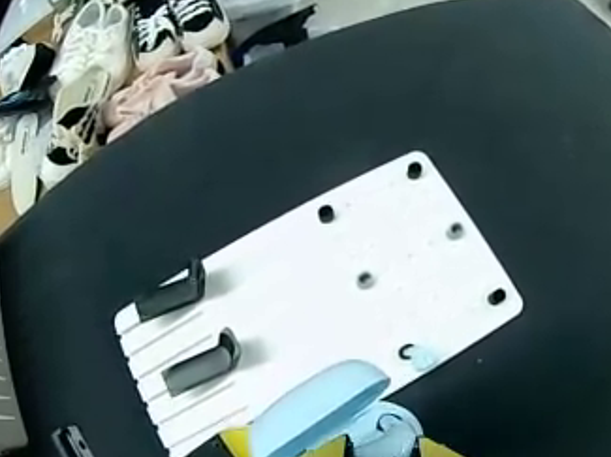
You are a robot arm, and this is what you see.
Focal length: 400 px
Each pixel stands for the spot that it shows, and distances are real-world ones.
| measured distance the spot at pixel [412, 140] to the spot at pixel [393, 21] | 17.7cm |
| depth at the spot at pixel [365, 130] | 35.1cm |
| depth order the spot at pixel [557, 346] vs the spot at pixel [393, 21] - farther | the spot at pixel [393, 21] |
